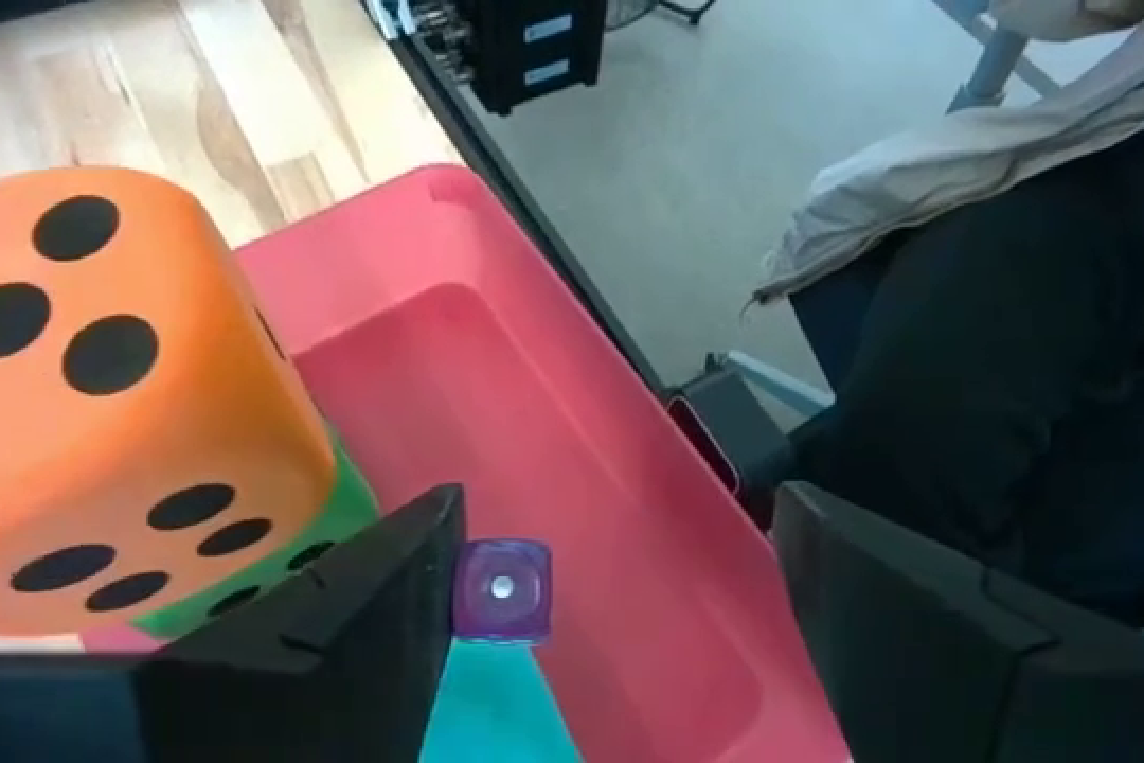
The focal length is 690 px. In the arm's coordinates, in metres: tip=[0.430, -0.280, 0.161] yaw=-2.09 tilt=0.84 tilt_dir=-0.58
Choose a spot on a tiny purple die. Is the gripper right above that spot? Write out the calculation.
Tiny purple die: at (505, 590)
Spot straight below the gripper: (561, 647)
Gap right in the picture ~ -0.018 m
Gap up in the picture ~ -0.016 m (measured parallel to the ground, though from here the point appears above the landing spot)
Picture right, in the arm's axes = (cos(yaw), sin(yaw)) = (cos(-2.09), sin(-2.09)) = (-0.496, -0.868)
Picture up, in the arm's axes = (-sin(yaw), cos(yaw)) = (0.868, -0.496)
Move = gap right * picture right + gap up * picture up = -0.018 * (-0.496, -0.868) + (-0.016) * (0.868, -0.496) = (-0.005, 0.024) m
Goal = tip + move = (0.430, -0.280) + (-0.005, 0.024) = (0.425, -0.256) m
Length of the move = sqrt((-0.005)**2 + 0.024**2) = 0.025 m
Lined up (within 0.02 m)? 0.025 >= 0.02, so no
